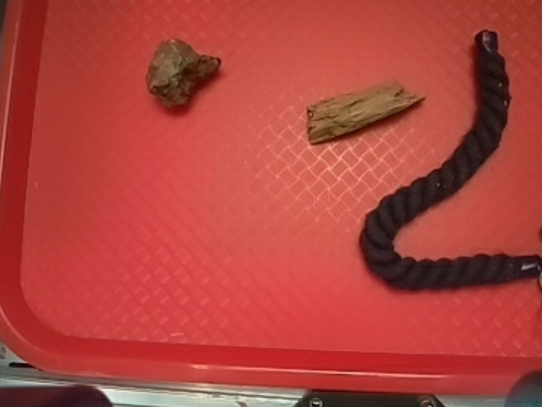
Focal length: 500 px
Measured in 3D, the distance from the point at <135, 262> to the point at <46, 177> is 7.5 centimetres.
The Euclidean distance from the point at <159, 67> to the point at <276, 267> measures 13.2 centimetres.
From the lens, the point at <46, 177> is about 30.1 centimetres away.
The picture puts the point at <276, 267> at a depth of 28.5 centimetres.
The point at <159, 67> is at a depth of 29.1 centimetres.
